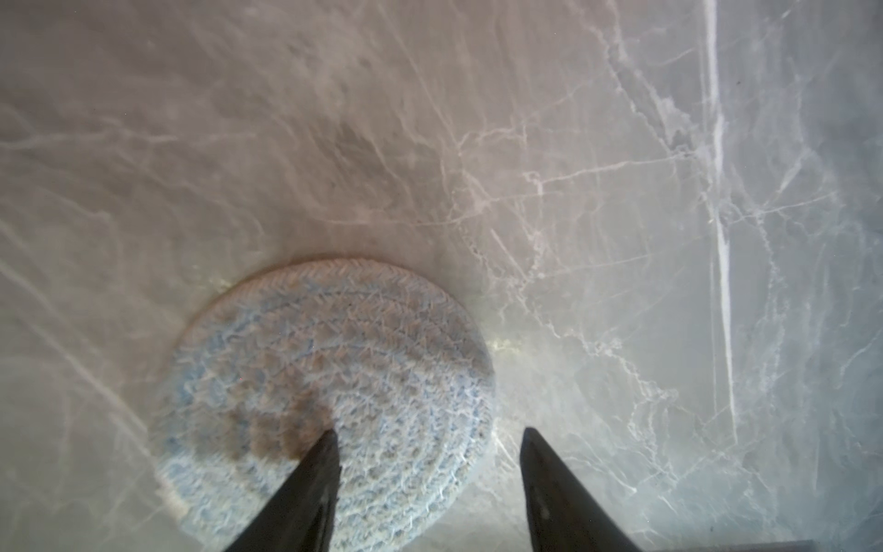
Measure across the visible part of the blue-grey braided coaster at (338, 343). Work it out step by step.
True span ≈ 10.2 cm
Opposite edges: (163, 402), (492, 406)
Apparent span = √((492 − 163)² + (406 − 402)²) = 329 px
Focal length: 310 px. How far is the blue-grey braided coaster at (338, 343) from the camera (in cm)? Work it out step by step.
Distance from the camera = focal length × true span ÷ apparent span = 310 × 10.2 ÷ 329 = 9.6 cm
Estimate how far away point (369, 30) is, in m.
0.076
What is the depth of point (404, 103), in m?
0.082
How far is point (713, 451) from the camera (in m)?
0.169
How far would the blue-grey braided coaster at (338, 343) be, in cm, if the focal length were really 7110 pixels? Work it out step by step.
Distance from the camera = focal length × true span ÷ apparent span = 7110 × 10.2 ÷ 329 = 220.4 cm
